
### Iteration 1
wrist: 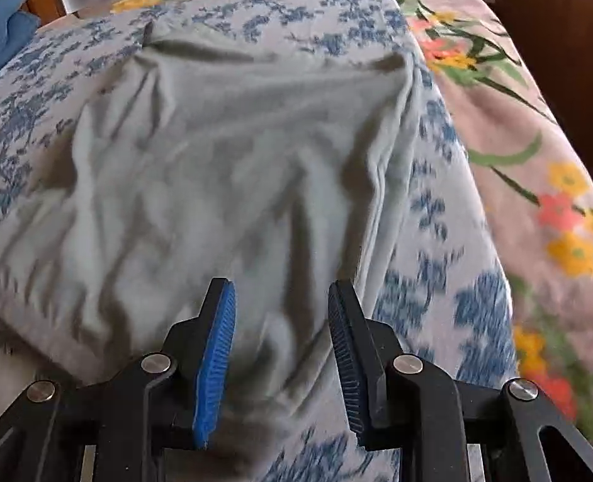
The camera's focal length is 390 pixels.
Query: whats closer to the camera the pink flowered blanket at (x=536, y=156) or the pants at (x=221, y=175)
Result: pants
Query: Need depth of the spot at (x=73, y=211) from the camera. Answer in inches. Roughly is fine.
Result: 7
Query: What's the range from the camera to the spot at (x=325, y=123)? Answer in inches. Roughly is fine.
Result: 8
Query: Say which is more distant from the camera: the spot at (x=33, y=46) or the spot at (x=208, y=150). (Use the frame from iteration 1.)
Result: spot at (x=33, y=46)
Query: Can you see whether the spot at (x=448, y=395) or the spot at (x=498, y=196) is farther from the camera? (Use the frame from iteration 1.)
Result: spot at (x=498, y=196)

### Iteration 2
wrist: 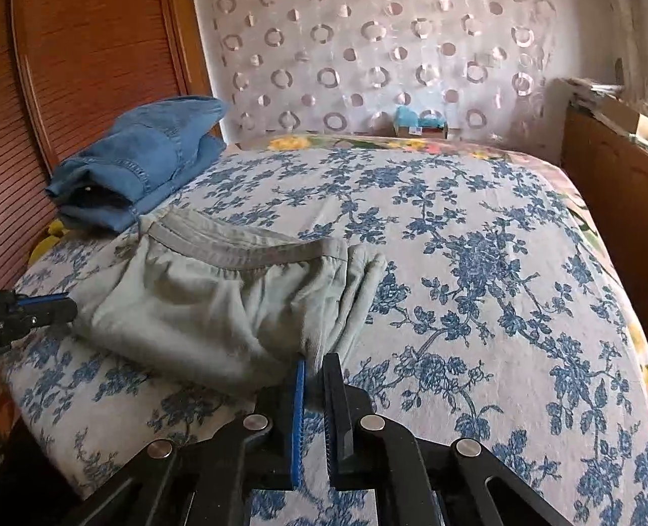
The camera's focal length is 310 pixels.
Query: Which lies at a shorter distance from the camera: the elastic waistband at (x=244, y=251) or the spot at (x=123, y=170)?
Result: elastic waistband at (x=244, y=251)
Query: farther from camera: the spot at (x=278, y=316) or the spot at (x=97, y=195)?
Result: spot at (x=97, y=195)
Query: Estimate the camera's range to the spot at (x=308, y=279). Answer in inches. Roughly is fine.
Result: 8
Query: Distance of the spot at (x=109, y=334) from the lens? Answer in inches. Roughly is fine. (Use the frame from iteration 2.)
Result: 7
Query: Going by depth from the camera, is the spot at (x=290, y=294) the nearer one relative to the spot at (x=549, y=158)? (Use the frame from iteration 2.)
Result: Yes.
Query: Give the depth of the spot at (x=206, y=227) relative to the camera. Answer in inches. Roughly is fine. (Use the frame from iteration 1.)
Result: 7
